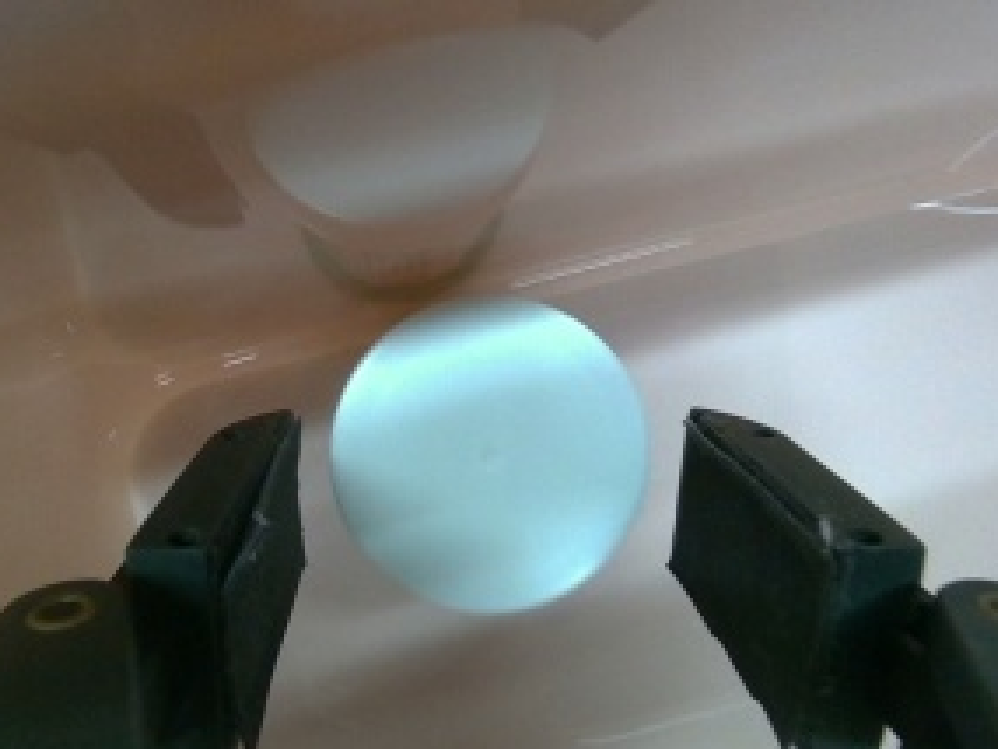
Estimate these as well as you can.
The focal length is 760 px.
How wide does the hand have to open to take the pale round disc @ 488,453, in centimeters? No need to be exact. 4 centimeters
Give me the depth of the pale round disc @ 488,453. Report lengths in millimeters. 97 millimeters
